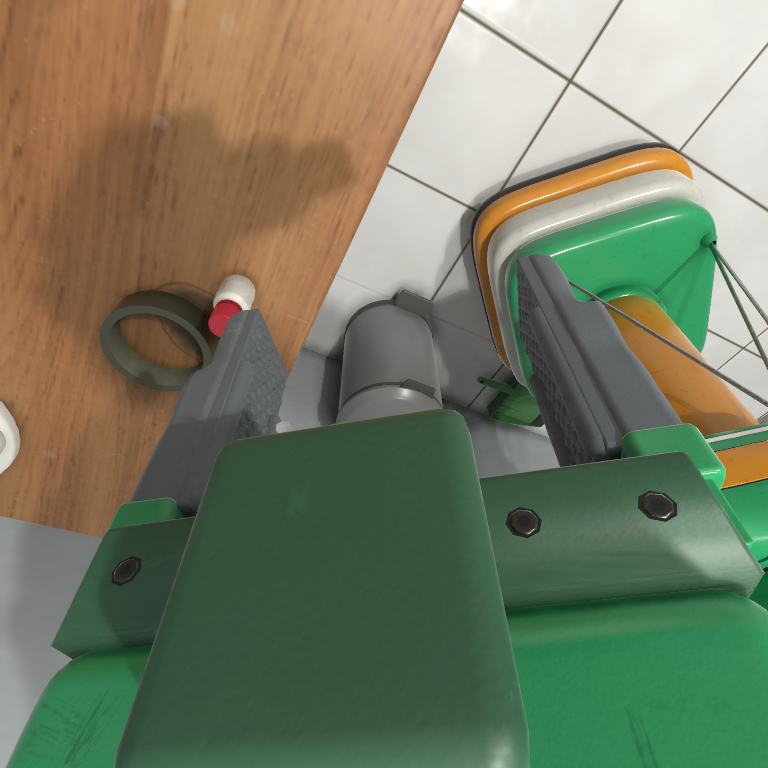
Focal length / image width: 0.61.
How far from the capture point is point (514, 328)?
3.279 ft

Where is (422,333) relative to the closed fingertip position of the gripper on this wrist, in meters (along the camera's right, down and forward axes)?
(0.095, -0.108, 1.061)

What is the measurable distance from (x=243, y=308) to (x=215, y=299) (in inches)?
0.86

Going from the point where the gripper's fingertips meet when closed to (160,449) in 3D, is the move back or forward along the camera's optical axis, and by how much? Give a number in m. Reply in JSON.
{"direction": "back", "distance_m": 0.047}

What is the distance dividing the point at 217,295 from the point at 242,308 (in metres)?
0.021

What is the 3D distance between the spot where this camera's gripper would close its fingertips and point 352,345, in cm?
104.3

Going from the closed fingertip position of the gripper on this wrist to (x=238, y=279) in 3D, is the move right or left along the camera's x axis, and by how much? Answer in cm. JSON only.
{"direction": "left", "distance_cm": 11.8}

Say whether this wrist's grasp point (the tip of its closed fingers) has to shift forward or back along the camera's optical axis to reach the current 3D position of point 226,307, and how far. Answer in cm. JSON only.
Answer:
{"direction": "forward", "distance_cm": 19.8}

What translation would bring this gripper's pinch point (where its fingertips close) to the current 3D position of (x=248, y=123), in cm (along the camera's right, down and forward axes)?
(-9.2, -15.2, 16.1)

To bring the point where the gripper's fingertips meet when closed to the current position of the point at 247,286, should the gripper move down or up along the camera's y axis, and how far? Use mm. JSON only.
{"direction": "up", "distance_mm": 57}

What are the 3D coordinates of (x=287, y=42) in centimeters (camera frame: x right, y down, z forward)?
(-5.8, -20.6, 28.9)

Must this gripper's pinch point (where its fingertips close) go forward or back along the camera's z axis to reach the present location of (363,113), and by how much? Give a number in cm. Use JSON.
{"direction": "forward", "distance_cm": 15.8}

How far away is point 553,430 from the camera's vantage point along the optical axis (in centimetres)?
12.0

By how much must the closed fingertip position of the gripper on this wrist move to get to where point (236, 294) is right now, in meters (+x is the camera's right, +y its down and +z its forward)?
(-0.115, -0.048, 0.210)

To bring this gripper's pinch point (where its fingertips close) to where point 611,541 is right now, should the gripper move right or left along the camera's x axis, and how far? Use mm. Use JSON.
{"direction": "right", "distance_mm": 27}

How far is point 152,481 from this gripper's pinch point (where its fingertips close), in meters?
0.086

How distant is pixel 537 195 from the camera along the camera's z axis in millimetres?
971

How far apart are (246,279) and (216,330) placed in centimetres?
5.6

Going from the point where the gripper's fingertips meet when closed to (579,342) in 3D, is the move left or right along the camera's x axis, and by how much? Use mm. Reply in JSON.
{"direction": "right", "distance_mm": 41}

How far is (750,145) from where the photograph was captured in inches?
40.84
